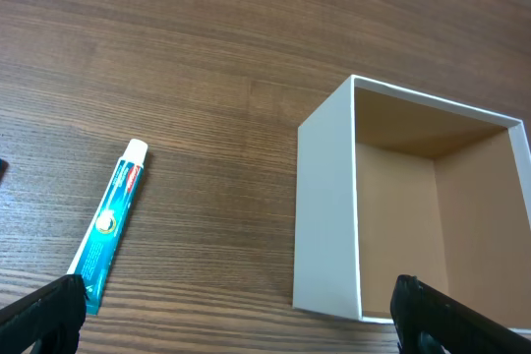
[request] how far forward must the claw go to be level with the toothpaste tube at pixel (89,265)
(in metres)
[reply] about 0.121 metres
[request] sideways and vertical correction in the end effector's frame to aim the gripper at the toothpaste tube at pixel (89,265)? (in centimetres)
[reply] left by 11.7 centimetres; down by 9.8 centimetres
